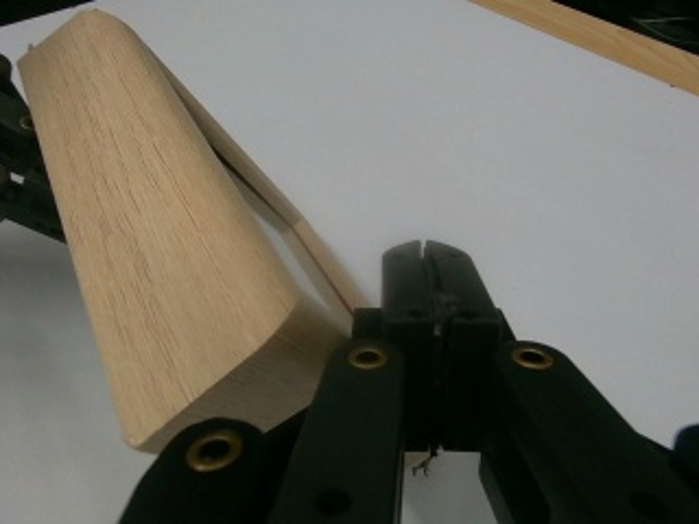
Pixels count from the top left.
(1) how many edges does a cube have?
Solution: 12 edges
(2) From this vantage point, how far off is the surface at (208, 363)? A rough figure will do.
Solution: about 6 centimeters
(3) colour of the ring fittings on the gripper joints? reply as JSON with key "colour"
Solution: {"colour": "brass"}
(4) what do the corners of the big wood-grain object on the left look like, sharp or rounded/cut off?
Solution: Its corners are rounded or cut off rather than sharp and square.
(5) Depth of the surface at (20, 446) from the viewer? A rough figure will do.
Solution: about 18 centimeters
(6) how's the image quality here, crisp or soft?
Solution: A bit soft and grainy
